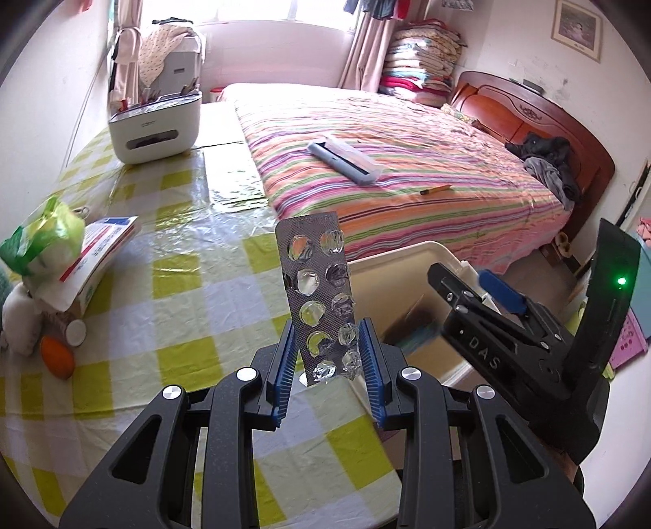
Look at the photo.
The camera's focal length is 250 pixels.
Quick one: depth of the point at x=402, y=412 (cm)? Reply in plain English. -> The point at x=402, y=412 sits about 6 cm away.
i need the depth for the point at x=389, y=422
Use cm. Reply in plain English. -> I'd estimate 6 cm.
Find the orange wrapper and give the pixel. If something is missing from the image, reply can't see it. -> can't see it
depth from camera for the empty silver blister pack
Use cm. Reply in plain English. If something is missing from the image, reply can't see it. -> Depth: 12 cm.
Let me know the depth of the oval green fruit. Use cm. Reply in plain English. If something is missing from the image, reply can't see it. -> can't see it
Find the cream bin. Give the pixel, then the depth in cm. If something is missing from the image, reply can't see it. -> x=407, y=252, 31 cm
